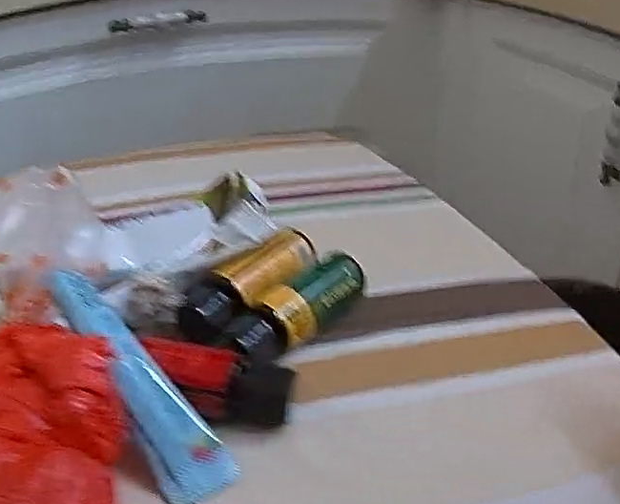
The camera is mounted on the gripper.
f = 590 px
Q: Camera distance of the point at (x=160, y=456)?
(A) 6.4 inches
(B) 11.4 inches
A: (A) 6.4 inches
Q: How far do you reckon the point at (x=516, y=429) is from the point at (x=508, y=83)?
(A) 13.6 inches
(B) 49.5 inches
(C) 25.9 inches
(D) 94.6 inches
A: (C) 25.9 inches
Q: How far is the point at (x=212, y=367) from where the picture was taken?
(A) 4.8 inches
(B) 2.1 inches
(C) 3.1 inches
(D) 7.3 inches
A: (D) 7.3 inches
